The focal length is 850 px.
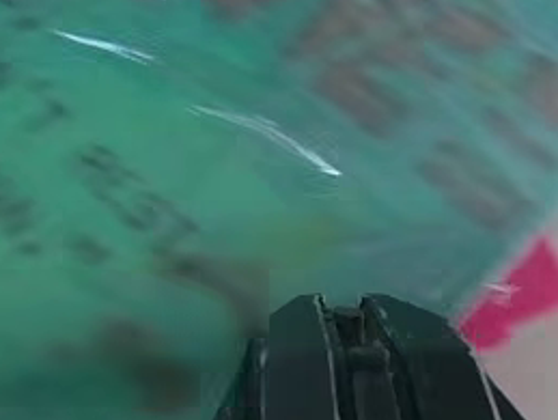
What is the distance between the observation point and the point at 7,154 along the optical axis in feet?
0.353

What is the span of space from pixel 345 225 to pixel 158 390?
3.3 cm

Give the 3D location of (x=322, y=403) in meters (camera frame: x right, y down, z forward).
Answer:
(0.004, 0.016, 0.071)

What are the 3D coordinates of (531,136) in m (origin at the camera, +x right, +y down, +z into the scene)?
(0.037, -0.011, 0.124)

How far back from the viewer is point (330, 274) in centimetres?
10.8

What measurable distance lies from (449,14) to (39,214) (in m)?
0.069

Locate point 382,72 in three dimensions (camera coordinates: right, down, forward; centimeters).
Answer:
(1.5, -2.0, 12.5)

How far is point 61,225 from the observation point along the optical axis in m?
0.105

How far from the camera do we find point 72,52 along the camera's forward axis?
11.7cm

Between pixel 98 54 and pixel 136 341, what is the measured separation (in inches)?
1.64

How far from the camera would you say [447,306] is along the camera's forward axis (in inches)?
4.34

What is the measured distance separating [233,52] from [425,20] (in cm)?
3.1

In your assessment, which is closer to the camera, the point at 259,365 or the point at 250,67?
the point at 259,365

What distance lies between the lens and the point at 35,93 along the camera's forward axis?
113 mm

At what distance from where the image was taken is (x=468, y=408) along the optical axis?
0.070m

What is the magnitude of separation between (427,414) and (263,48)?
69 mm

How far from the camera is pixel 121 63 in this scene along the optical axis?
0.117 metres

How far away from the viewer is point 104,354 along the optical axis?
0.323 ft

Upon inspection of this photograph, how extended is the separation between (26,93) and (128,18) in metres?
0.019

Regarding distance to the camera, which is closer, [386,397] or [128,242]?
[386,397]
